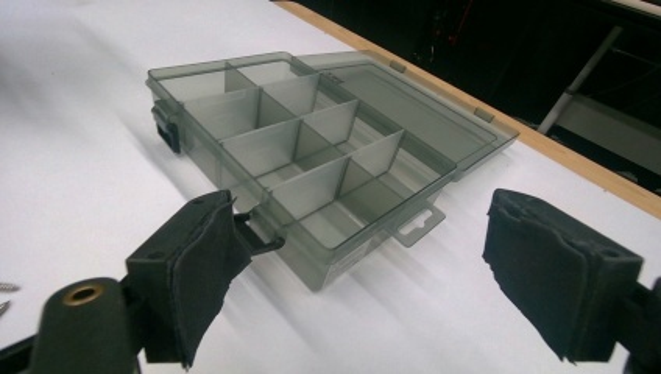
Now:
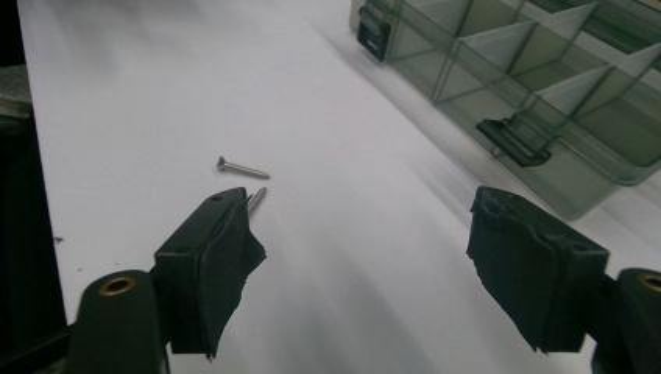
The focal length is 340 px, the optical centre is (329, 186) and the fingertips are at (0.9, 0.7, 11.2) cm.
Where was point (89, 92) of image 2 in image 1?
out of view
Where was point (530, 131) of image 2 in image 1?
[266, 222]
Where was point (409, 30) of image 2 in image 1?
[189, 130]
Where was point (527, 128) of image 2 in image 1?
[264, 219]
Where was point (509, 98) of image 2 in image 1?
[255, 194]
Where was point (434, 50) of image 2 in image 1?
[207, 149]
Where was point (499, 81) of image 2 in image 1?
[246, 179]
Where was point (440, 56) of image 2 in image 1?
[212, 155]
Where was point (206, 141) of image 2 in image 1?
out of view
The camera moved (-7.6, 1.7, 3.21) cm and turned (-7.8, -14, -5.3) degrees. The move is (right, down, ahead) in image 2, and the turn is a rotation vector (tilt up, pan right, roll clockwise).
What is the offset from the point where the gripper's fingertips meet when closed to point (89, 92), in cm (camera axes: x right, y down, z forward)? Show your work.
In image 1: out of view, so can't triangulate
Estimated depth ≈ 18.6 cm
Right of the camera ≈ -13.3 cm
Down from the camera ≈ -5.2 cm
From the fingertips = (right, down, depth) - fingertips = (-13.3, -5.2, 18.6) - (0.9, 0.7, 11.2) = (-14.2, -5.9, 7.4) cm
Would the fingertips close on that exact spot? no
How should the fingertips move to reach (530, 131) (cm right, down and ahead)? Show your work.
In image 1: (266, 222)
Lens distortion: small
With the camera's turn undone = (266, 222) rotated by (7.8, 14, 5.3) degrees = (349, 173)
Shift in x = 349 - 530 = -181 px
Pixels from centre = 349 - 329 = 20 px
Depth = (focal length · move right - pixels from centre · move ahead) / shift = (340 · (-7.6) - 20 · 3.21) / (-181) = (-2584 - 64.2) / (-181) = -2648.2 / (-181) = 14.6 cm
Right of the camera = (x - centre x) · depth / focal length = (530 - 329) · 14.6 / 340 = 8.6 cm
Down from the camera = (y - centre y) · depth / focal length = (131 - 186) · 14.6 / 340 = -2.4 cm
From the fingertips = (right, down, depth) - fingertips = (8.6, -2.4, 14.6) - (0.9, 0.7, 11.2) = (7.7, -3.1, 3.4) cm
Would the fingertips close on that exact spot? no
